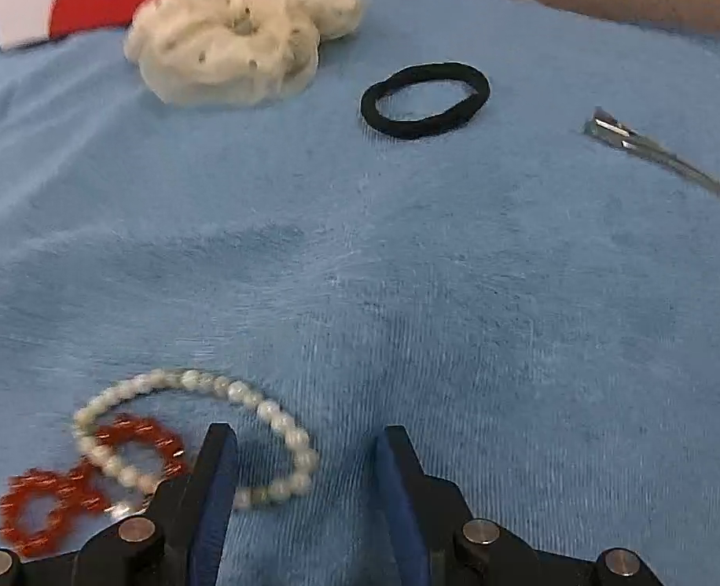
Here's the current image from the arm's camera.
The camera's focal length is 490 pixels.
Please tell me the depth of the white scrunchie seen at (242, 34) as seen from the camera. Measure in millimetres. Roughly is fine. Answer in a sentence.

It's roughly 208 mm from the lens.

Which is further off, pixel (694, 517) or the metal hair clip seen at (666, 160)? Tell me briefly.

Probably the metal hair clip seen at (666, 160).

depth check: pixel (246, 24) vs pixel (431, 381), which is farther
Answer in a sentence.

The farther one is pixel (246, 24).

